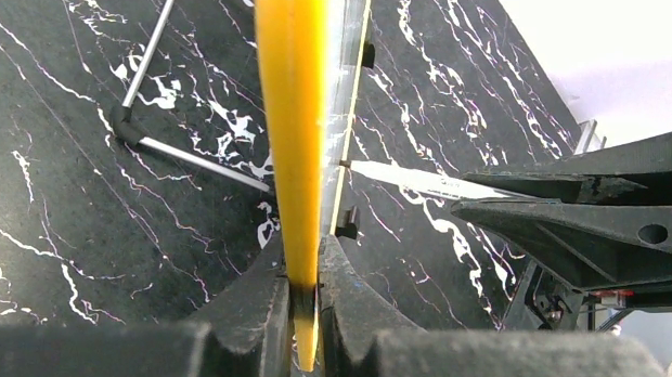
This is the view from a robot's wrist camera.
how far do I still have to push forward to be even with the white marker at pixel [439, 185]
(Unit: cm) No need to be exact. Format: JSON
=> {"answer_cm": 6}
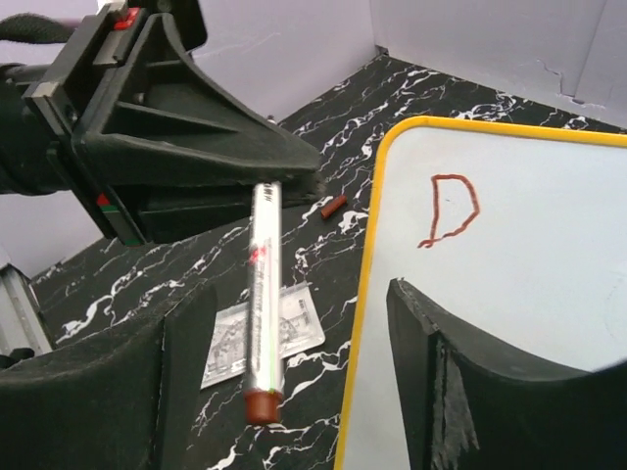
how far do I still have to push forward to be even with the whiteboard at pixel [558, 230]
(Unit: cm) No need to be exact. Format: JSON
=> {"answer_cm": 6}
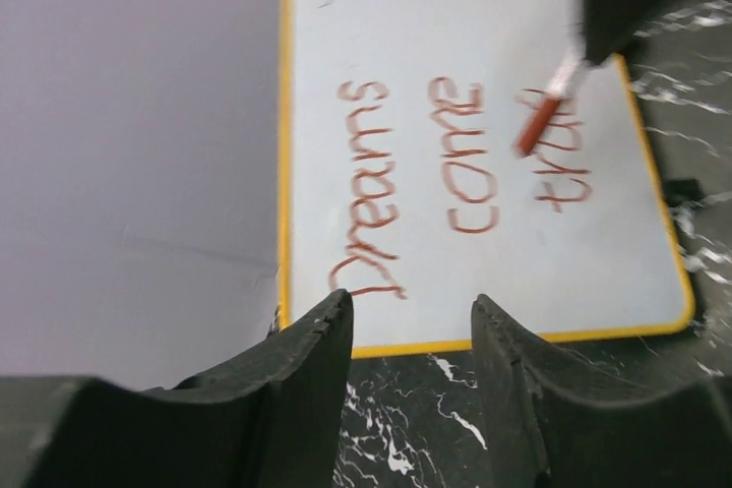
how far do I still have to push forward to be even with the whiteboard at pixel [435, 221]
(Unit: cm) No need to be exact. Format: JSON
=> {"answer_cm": 12}
